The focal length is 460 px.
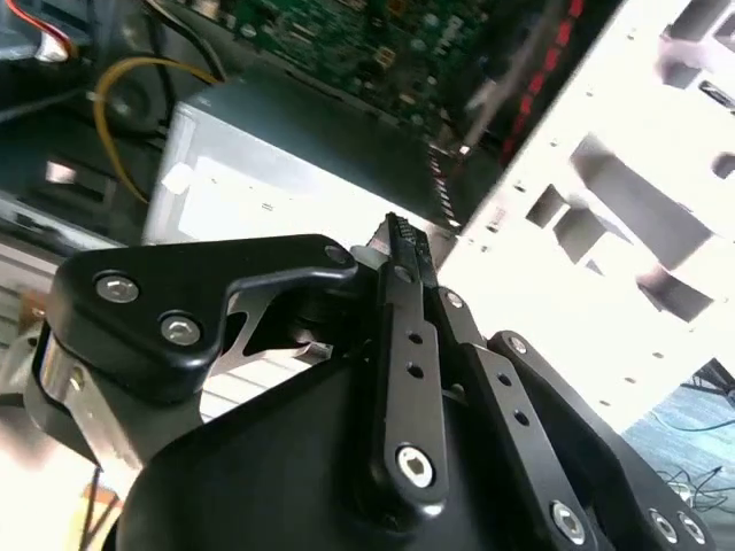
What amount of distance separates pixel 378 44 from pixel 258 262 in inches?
10.36

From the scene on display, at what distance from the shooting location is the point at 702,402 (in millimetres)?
1631

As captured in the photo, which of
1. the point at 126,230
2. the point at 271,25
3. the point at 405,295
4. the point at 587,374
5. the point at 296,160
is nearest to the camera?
the point at 405,295

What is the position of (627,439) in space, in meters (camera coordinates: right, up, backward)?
(1.012, -0.648, -1.743)

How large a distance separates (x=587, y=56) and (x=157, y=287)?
17.1 cm

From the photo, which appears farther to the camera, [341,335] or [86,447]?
[341,335]

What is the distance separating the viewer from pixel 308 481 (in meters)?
0.062

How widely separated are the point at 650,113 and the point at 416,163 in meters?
0.187

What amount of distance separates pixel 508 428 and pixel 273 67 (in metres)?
0.316

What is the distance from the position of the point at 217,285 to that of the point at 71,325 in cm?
2.4

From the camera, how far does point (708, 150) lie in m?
0.343

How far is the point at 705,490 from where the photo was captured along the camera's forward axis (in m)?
1.909

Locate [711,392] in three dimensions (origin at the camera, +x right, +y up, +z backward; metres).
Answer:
(1.227, -0.427, -1.597)

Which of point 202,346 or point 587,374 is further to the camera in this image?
point 587,374

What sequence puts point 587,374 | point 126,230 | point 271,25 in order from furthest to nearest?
point 587,374, point 271,25, point 126,230

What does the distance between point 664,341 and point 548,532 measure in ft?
1.561

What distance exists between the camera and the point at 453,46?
30.8 centimetres

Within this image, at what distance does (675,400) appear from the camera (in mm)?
1626

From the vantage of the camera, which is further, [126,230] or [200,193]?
[126,230]

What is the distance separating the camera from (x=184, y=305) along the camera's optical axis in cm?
7.8

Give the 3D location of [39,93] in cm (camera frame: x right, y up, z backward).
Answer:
(-20.6, 11.3, -28.4)

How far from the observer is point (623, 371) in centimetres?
47.3

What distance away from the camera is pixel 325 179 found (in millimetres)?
212
